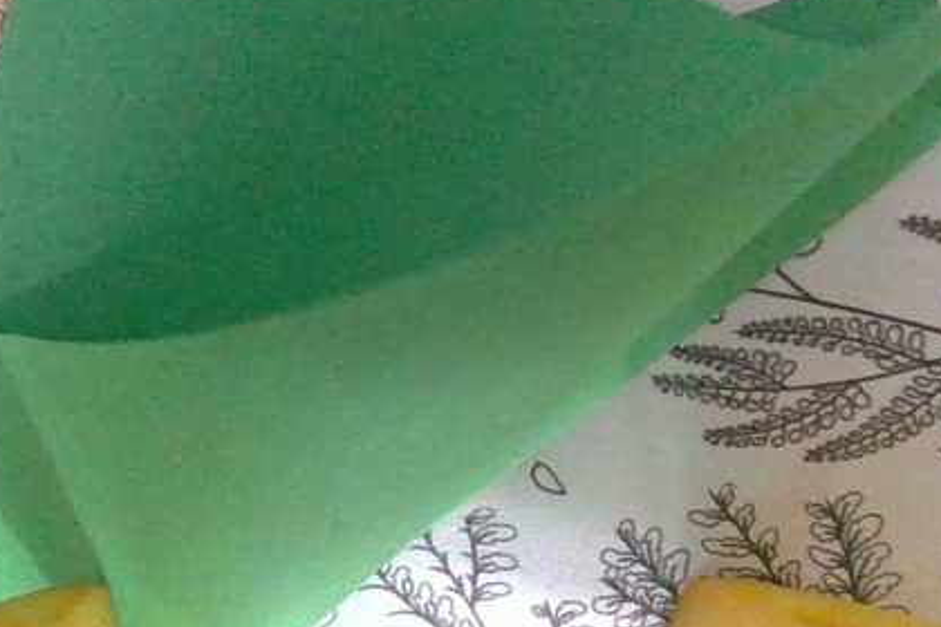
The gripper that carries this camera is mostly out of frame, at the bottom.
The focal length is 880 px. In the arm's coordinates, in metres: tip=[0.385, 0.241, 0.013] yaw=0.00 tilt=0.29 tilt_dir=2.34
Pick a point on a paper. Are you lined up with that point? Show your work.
Paper: pixel (352, 178)
Spot straight below the gripper: (418, 607)
Gap right in the image: about -0.004 m
Gap up in the image: about 0.048 m
Image right, in the arm's axes = (cos(yaw), sin(yaw)) = (cos(0.00), sin(0.00)) = (1.000, 0.000)
Image up, in the arm's axes = (-sin(yaw), cos(yaw)) = (0.000, 1.000)
Move = gap right * image right + gap up * image up = -0.004 * (1.000, 0.000) + 0.048 * (0.000, 1.000) = (-0.004, 0.048) m
Target = tip + move = (0.385, 0.241) + (-0.004, 0.048) = (0.381, 0.289) m
Distance to move = sqrt((-0.004)^2 + 0.048^2) = 0.048 m
Lined up (within 0.02 m)? 0.048 >= 0.02, so no
